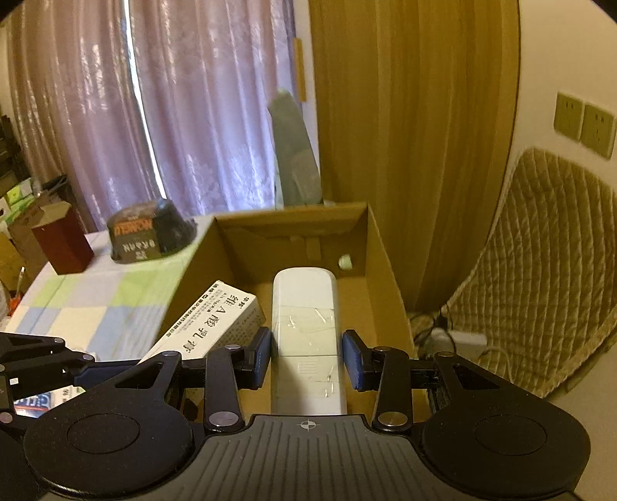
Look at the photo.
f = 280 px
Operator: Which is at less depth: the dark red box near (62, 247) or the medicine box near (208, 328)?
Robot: The medicine box, it seems.
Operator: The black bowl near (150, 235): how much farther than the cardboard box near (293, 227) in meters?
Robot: About 0.126 m.
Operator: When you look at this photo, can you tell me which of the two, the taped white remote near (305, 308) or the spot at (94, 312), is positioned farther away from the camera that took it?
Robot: Probably the spot at (94, 312).
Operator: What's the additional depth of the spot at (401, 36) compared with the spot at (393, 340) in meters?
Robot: That's about 0.152 m.
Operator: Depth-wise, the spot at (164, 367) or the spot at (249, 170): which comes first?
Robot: Should be the spot at (164, 367).
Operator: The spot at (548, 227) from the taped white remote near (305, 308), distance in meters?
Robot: ~0.559 m
